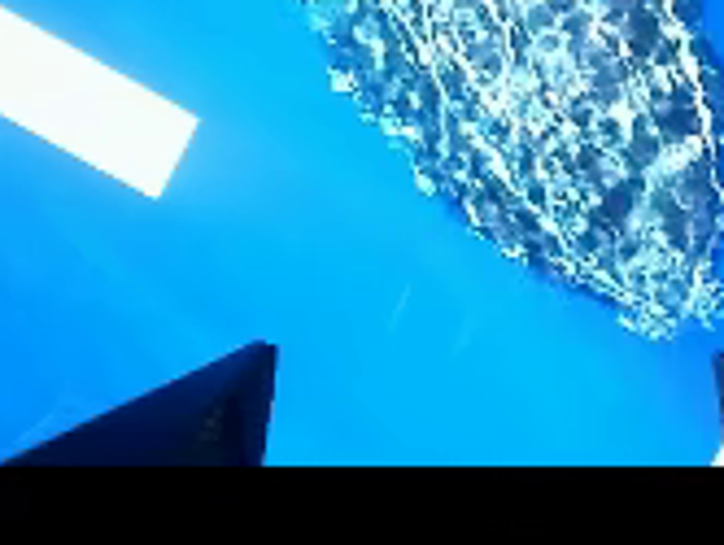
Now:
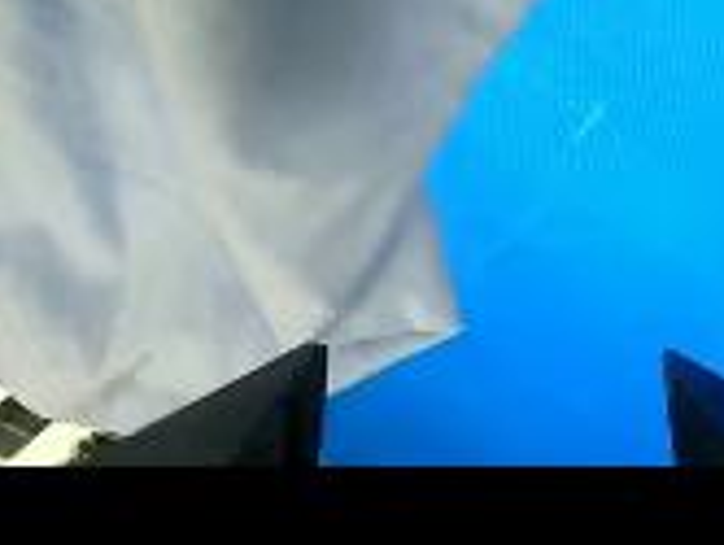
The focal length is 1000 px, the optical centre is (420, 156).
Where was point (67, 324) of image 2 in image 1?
out of view
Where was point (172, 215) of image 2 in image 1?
out of view
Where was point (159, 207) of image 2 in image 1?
out of view
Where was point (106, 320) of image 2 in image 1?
out of view
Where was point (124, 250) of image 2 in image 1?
out of view
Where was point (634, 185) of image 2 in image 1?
out of view
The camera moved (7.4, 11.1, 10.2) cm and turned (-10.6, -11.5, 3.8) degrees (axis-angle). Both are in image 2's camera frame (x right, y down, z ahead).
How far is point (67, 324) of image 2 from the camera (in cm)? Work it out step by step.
Same point in image 1: out of view, so can't triangulate
Depth by eye ≈ 34.2 cm
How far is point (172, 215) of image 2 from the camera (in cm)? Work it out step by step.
Same point in image 1: out of view, so can't triangulate
Depth by eye ≈ 32.2 cm
